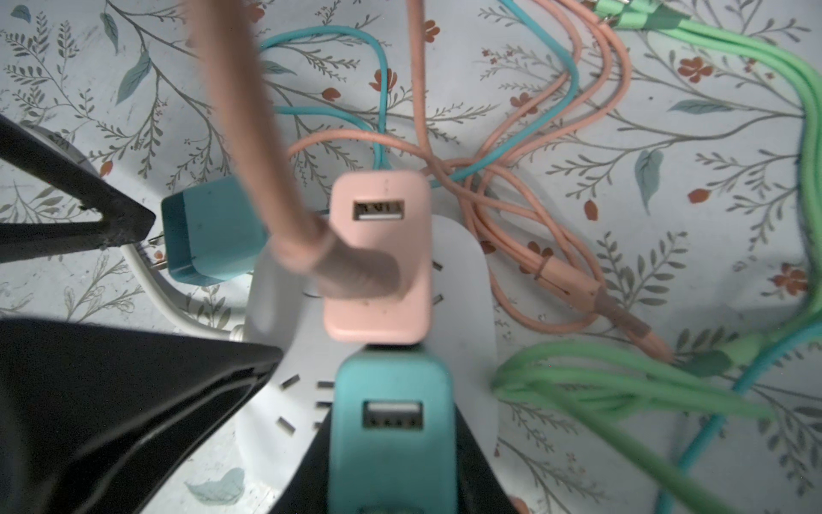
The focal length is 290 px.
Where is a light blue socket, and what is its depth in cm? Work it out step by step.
Pixel: (366, 468)
Edge pixels: (331, 430), (455, 430)
Apparent size = 455 − 331 = 124 px
Physical size ≈ 2.7 cm
Depth = focal length × physical size ÷ apparent size = 290 × 2.7 ÷ 124 = 6.3 cm
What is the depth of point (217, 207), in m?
0.13
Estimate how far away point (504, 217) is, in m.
0.15
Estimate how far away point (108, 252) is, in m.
0.16
